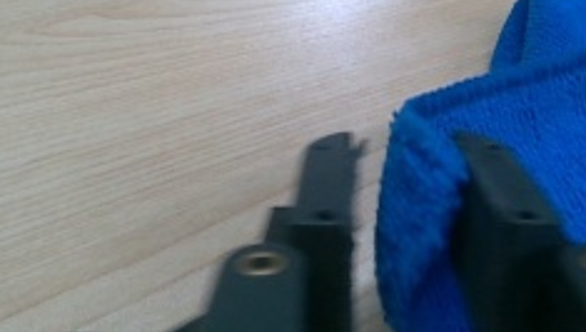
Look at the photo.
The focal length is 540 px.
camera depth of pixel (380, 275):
9.8 centimetres.
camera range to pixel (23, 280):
14.1 centimetres.
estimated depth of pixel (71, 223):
15.1 centimetres.
